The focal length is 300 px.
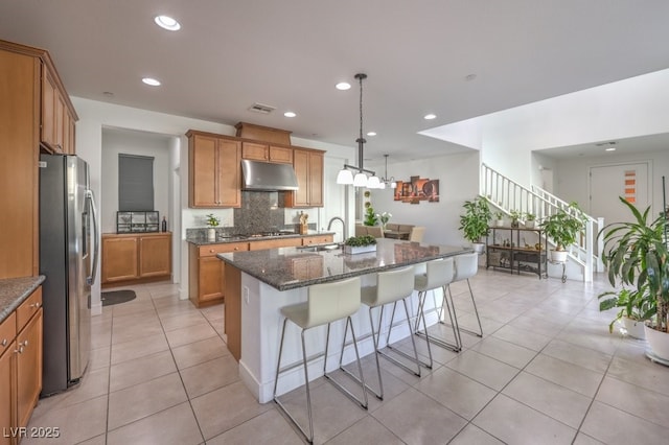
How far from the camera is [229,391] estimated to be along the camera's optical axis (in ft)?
7.24

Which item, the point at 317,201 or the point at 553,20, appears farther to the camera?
the point at 317,201

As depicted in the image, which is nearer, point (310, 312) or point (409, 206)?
point (310, 312)

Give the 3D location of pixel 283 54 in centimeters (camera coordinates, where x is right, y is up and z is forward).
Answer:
(-45, 149, 263)

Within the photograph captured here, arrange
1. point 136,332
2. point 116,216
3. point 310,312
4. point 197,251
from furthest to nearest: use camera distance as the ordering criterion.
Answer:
point 116,216
point 197,251
point 136,332
point 310,312

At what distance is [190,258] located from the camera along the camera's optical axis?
4230 millimetres

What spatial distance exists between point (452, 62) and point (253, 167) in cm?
305

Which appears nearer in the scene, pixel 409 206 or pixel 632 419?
pixel 632 419

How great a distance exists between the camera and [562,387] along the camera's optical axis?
2.25 meters

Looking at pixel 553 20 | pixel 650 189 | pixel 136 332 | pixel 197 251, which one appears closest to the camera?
pixel 553 20

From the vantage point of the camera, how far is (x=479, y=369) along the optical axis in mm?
2502

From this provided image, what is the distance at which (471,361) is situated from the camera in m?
2.62

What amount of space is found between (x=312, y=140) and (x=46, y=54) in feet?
13.3

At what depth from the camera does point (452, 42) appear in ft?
8.01

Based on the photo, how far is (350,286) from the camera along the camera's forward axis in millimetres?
2000

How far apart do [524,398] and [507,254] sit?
5.01m

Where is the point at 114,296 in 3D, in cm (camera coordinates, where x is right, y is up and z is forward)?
(-334, -112, 452)

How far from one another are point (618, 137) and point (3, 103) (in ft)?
27.8

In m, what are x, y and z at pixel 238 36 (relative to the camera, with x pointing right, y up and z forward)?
(-0.75, 1.47, 2.34)

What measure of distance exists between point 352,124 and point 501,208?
13.4 ft

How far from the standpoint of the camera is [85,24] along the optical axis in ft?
7.20

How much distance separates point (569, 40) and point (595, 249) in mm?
5369

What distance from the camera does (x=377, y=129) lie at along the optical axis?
5109 millimetres
